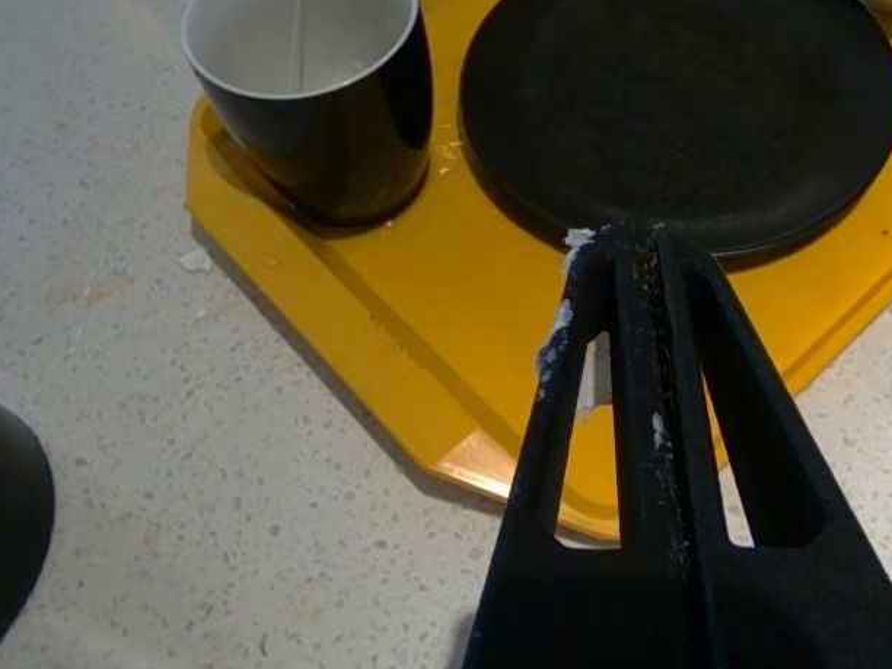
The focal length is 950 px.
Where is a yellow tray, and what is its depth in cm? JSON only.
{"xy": [414, 299], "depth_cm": 40.2}
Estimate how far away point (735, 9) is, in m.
0.48
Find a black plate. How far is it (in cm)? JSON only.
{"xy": [679, 66], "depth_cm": 45.9}
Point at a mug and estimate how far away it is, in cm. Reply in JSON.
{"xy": [303, 19], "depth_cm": 39.7}
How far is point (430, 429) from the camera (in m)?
0.34
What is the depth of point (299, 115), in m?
0.34
